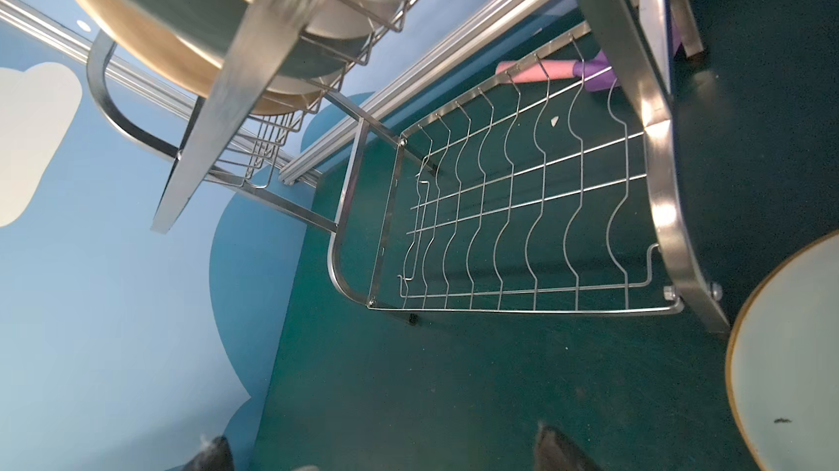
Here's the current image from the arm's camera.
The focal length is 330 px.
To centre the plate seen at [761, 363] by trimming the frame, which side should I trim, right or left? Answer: left
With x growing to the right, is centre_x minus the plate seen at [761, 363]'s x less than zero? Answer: yes
